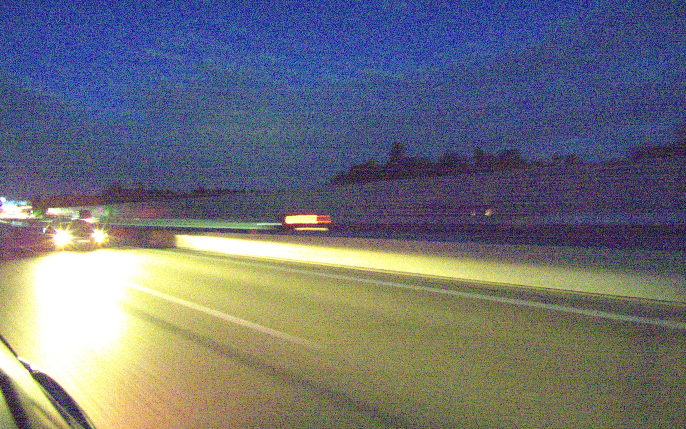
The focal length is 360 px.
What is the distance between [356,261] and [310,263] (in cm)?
173

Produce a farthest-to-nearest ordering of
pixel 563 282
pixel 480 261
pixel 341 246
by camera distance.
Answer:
pixel 341 246 → pixel 480 261 → pixel 563 282

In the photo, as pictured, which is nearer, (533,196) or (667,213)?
(667,213)

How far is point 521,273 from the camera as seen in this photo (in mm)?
7018

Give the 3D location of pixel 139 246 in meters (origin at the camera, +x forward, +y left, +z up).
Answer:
(19.79, 11.02, -1.81)

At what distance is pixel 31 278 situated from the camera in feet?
29.8

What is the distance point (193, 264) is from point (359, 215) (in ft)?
78.2

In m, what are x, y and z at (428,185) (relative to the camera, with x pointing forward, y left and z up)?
(29.55, -7.54, 2.24)

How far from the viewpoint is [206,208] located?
55.4 m

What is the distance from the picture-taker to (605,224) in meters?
21.6

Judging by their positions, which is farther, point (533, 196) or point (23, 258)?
point (533, 196)

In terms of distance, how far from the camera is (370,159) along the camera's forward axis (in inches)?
2784

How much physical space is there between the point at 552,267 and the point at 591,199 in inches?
766

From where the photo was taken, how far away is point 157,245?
1888 centimetres

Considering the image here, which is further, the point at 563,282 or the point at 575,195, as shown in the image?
the point at 575,195

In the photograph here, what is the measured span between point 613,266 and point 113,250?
19819 mm

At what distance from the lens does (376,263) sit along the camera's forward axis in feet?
30.7

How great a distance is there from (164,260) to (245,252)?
2932 mm

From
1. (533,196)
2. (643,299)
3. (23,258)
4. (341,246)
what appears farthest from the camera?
(533,196)

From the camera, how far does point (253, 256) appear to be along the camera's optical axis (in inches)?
510

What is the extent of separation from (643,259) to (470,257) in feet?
9.37

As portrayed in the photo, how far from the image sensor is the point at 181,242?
1727 cm

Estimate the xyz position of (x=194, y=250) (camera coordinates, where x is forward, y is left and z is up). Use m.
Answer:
(16.07, 6.47, -1.61)
